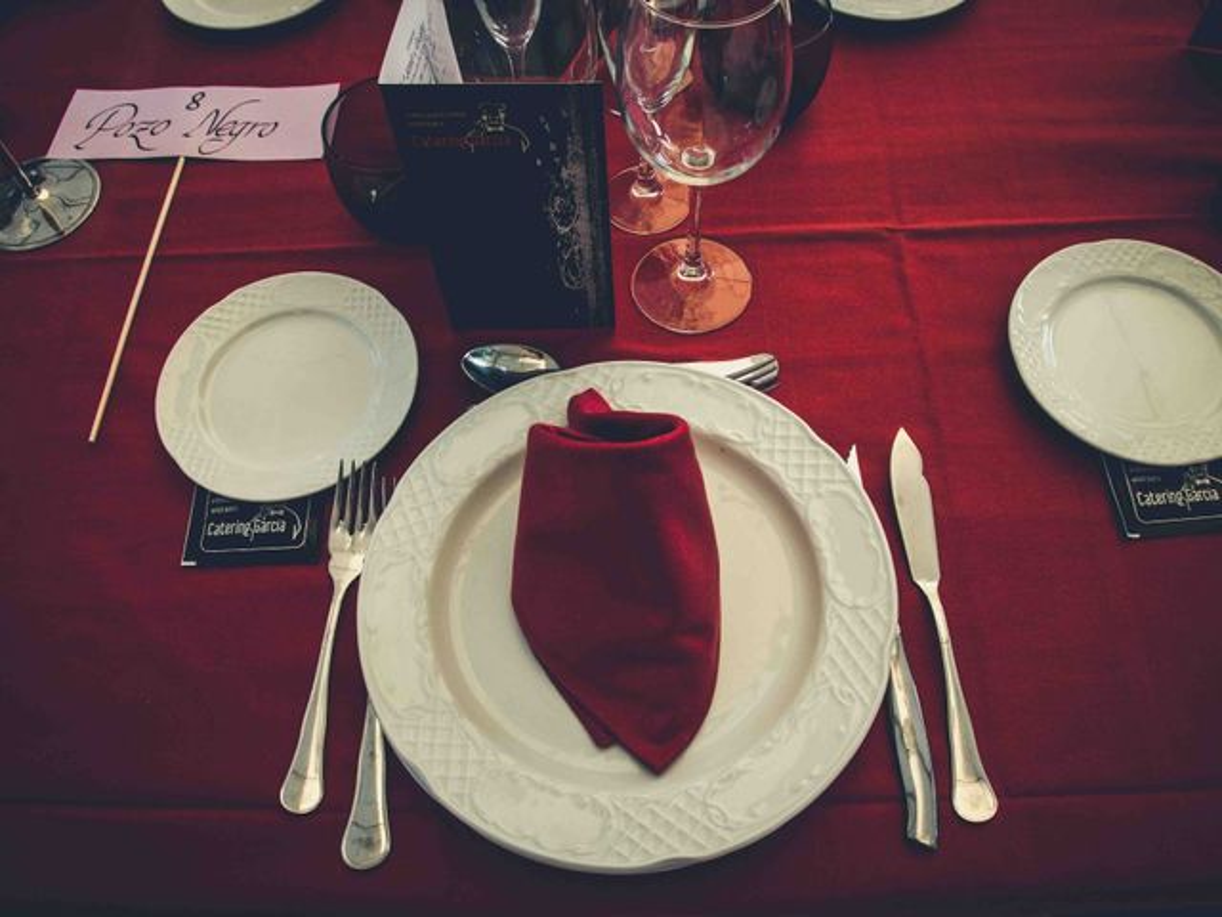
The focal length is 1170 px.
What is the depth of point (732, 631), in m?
0.629
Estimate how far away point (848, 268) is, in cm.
78.9
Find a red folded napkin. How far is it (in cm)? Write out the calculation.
Position in the image: (619, 574)
Opposite edges: (592, 390), (657, 772)
Size in pixels = √((657 − 592)² + (772 − 390)²) = 387 px
Actual size ≈ 20.1 cm
Depth = focal length × actual size / size in pixels = 1170 × 20.1 / 387 = 60.8 cm
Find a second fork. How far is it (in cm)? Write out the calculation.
Position in the image: (342, 577)
Opposite edges: (300, 814), (361, 467)
Size in pixels = √((361 − 300)² + (814 − 467)²) = 352 px
Actual size ≈ 20.4 cm
Depth = focal length × actual size / size in pixels = 1170 × 20.4 / 352 = 67.8 cm
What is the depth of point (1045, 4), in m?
0.917
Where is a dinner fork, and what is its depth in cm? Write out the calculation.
Position in the image: (371, 776)
Opposite edges: (363, 868), (382, 478)
Size in pixels = √((382 − 363)² + (868 − 478)²) = 390 px
Actual size ≈ 20.1 cm
Depth = focal length × actual size / size in pixels = 1170 × 20.1 / 390 = 60.3 cm
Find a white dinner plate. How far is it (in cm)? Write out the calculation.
Position in the image: (518, 711)
Opposite edges: (365, 673), (892, 597)
Size in pixels = √((892 − 365)² + (673 − 597)²) = 532 px
Actual size ≈ 28.1 cm
Depth = focal length × actual size / size in pixels = 1170 × 28.1 / 532 = 61.8 cm
